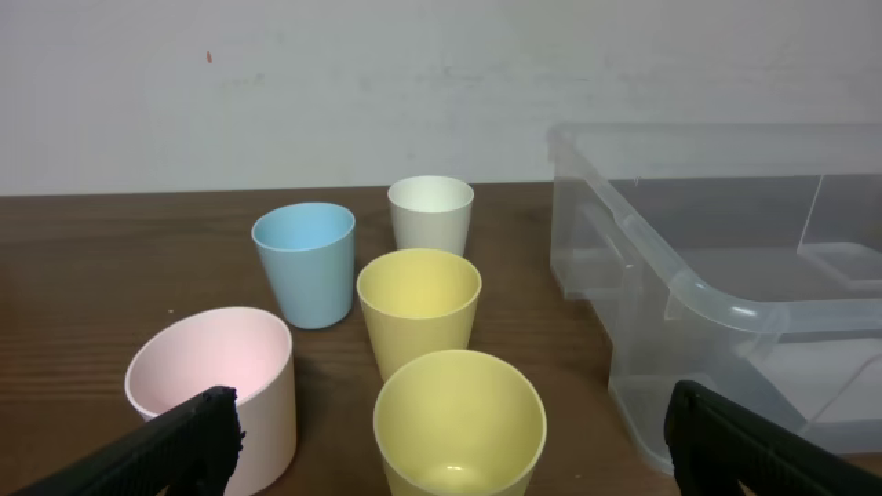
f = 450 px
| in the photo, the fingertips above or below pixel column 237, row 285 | below |
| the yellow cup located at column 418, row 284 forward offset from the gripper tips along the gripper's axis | 20.3 cm |
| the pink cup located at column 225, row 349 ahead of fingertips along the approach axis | 13.6 cm |
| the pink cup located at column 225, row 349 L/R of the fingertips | left |
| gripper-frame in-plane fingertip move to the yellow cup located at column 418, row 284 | left: 1.8 cm and down: 9.0 cm |
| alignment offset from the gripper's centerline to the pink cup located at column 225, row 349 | left: 12.7 cm and down: 9.4 cm |
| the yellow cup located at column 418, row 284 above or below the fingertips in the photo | above |
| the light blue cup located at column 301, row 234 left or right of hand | left |
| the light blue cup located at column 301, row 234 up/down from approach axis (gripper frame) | down: 7.8 cm |
